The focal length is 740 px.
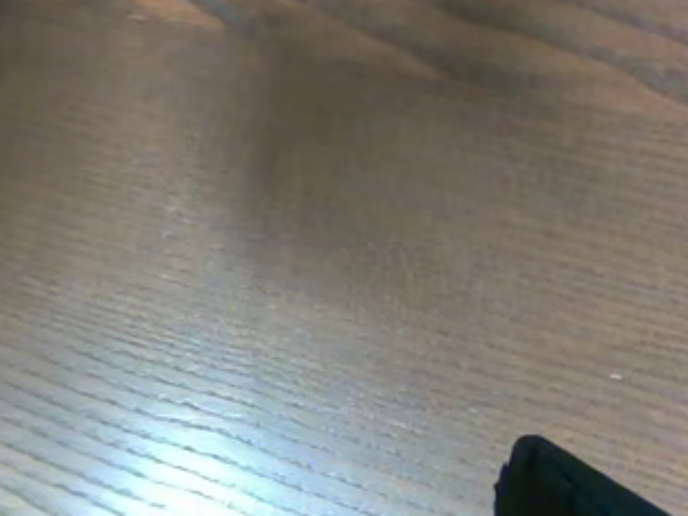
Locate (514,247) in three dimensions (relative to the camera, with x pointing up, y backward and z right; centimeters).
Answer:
(0.4, -25.2, 5.3)

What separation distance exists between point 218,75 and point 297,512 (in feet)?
0.487

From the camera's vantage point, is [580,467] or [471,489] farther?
[471,489]

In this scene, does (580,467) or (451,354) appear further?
(451,354)

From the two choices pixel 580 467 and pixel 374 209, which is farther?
pixel 374 209

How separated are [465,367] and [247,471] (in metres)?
0.078

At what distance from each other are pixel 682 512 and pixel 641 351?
50mm

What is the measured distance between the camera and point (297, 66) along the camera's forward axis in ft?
0.820

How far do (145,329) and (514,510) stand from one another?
171 millimetres

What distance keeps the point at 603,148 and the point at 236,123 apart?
0.119 meters

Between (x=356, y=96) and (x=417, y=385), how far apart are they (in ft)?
0.320

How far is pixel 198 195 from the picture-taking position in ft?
0.811

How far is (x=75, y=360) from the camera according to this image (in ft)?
0.799

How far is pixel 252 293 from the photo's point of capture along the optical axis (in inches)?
9.73

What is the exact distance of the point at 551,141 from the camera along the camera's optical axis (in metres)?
0.253

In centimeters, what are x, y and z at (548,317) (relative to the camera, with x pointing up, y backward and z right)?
(-1.9, -25.1, 6.3)

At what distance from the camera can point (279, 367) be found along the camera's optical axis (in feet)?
0.810

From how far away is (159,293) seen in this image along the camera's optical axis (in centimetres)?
24.6

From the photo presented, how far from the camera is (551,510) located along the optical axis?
89 mm

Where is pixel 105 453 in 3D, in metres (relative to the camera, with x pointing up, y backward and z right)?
(-0.067, -0.243, -0.081)

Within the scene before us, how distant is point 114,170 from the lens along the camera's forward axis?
0.807 feet
